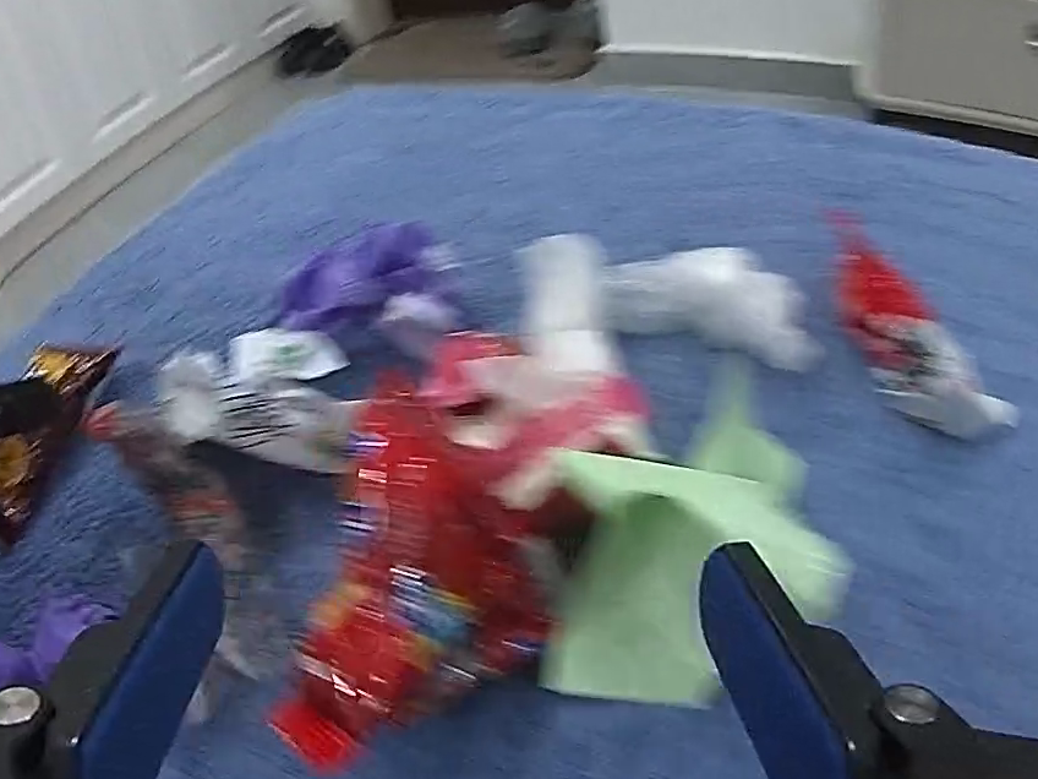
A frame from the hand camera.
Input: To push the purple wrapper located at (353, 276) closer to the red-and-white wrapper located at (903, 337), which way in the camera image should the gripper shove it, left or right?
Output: right
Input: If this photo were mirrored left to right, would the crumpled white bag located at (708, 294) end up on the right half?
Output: no
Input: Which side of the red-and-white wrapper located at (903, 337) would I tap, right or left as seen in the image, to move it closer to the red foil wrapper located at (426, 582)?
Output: right
